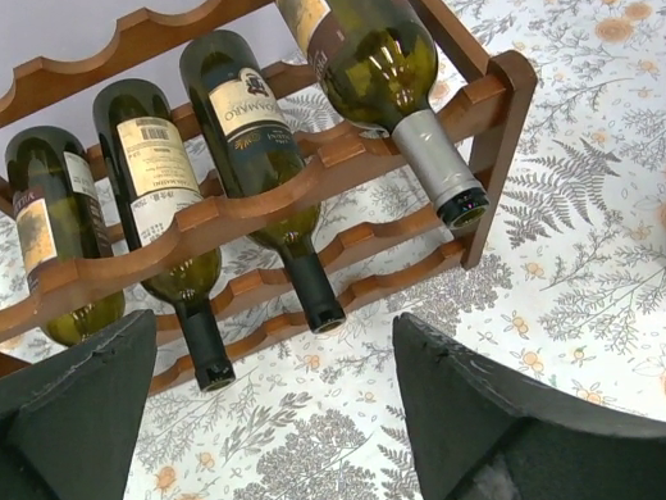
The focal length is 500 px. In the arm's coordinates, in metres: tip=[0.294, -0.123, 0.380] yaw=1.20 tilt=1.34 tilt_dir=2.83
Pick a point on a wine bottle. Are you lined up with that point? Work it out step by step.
Wine bottle: pixel (59, 214)
Spot straight below the gripper: (362, 450)
Error right in the image ≈ -0.233 m
Error up in the image ≈ 0.173 m
Image right, in the arm's axes = (cos(yaw), sin(yaw)) = (cos(1.20), sin(1.20)) = (0.362, 0.932)
Image up, in the arm's axes = (-sin(yaw), cos(yaw)) = (-0.932, 0.362)
Move = error right · image right + error up · image up = -0.233 · (0.362, 0.932) + 0.173 · (-0.932, 0.362) = (-0.246, -0.155) m
Goal = tip + move = (0.294, -0.123) + (-0.246, -0.155) = (0.048, -0.278) m
Distance to move = √((-0.246)² + (-0.155)²) = 0.291 m
Lined up (within 0.02 m)? 0.291 ≥ 0.02, so no
